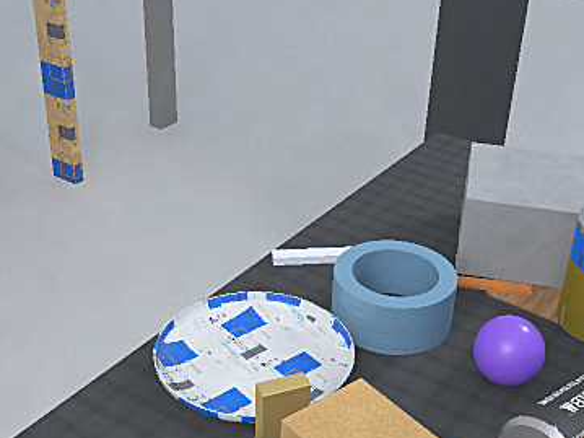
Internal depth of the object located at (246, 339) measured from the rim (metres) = 0.017
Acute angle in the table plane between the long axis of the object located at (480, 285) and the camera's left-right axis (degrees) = 10
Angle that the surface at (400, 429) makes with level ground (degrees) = 0
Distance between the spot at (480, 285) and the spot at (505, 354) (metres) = 0.153
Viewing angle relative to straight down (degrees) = 61
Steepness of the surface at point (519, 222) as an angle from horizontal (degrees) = 90
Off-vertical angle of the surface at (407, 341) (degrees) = 0
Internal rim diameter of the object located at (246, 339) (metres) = 0.158
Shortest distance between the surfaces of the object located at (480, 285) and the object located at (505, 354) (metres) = 0.098
